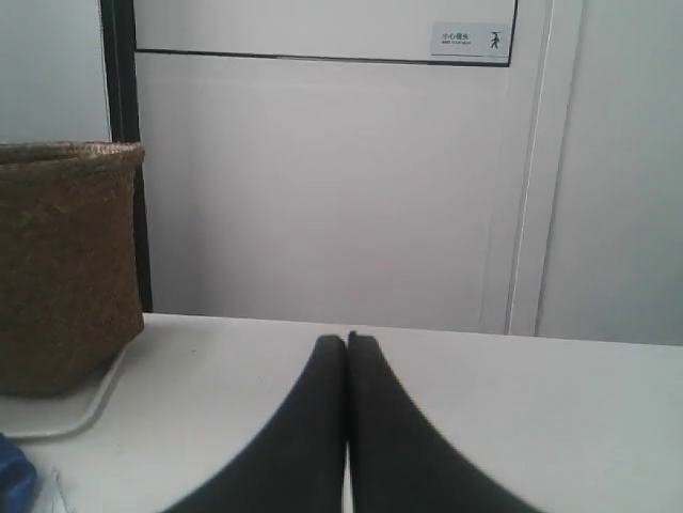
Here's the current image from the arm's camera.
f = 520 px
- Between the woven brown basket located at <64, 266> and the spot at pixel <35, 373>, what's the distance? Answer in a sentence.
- The vector from the woven brown basket located at <64, 266> to the spot at pixel <35, 373> has a length of 110 mm.
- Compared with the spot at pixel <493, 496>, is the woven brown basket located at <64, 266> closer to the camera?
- no
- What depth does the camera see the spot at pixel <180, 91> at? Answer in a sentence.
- The distance from the camera to the spot at pixel <180, 91> is 1102 mm.
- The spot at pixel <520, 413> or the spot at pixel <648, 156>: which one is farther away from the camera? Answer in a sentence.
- Comparing how far the spot at pixel <520, 413> and the spot at pixel <648, 156> are from the camera, the farther is the spot at pixel <648, 156>.
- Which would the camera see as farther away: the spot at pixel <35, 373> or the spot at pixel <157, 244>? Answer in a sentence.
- Measured from the camera, the farther of the spot at pixel <35, 373> and the spot at pixel <157, 244> is the spot at pixel <157, 244>.
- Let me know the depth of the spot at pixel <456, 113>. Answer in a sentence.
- In camera coordinates, the spot at pixel <456, 113> has a depth of 1071 mm.
